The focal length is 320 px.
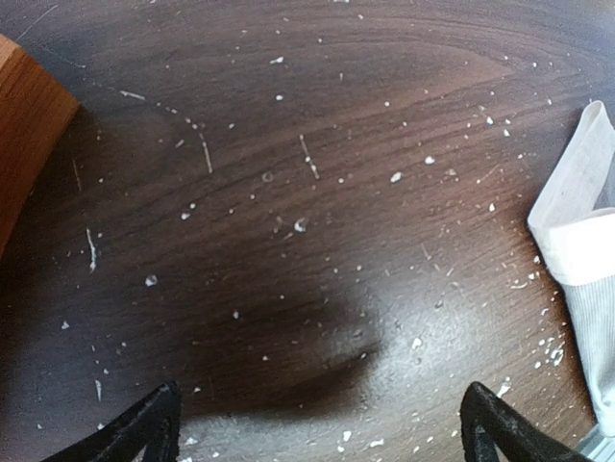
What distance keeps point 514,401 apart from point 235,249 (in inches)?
6.53

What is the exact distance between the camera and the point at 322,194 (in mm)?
122

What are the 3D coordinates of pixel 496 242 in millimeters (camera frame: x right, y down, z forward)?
(86, 1, 138)

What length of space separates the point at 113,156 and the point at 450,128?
14.5cm

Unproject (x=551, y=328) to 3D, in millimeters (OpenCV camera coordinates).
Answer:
(134, 51, 147)

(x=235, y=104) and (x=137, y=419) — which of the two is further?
(x=235, y=104)

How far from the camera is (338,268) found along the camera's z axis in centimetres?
12.3

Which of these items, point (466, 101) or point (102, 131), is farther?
point (466, 101)

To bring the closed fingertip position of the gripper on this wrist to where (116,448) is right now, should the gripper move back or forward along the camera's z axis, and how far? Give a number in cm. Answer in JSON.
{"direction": "back", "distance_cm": 3.6}

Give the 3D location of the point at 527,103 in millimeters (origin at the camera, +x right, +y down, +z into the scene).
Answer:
(121, -78, 147)

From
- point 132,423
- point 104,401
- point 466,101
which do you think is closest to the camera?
point 132,423

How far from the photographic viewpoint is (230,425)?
0.369ft

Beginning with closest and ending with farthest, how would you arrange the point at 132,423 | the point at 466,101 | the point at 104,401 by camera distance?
1. the point at 132,423
2. the point at 104,401
3. the point at 466,101

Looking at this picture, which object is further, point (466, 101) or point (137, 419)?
point (466, 101)

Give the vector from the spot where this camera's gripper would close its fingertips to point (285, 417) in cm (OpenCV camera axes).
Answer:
(-1.3, 1.9, 2.4)

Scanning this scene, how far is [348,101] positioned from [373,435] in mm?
144

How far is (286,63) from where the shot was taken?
120 millimetres

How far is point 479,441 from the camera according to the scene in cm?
7.8

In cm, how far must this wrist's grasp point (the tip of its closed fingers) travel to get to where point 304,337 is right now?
3.1

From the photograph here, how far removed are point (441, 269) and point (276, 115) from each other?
0.09m

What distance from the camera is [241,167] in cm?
11.6

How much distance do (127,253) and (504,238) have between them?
16.6 centimetres

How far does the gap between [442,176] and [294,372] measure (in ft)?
0.34

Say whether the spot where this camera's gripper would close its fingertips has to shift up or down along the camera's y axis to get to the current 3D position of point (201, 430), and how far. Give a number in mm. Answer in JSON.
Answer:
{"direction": "down", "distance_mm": 25}

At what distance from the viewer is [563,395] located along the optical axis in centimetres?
15.1

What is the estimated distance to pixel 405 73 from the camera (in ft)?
0.43

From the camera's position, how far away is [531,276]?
144mm
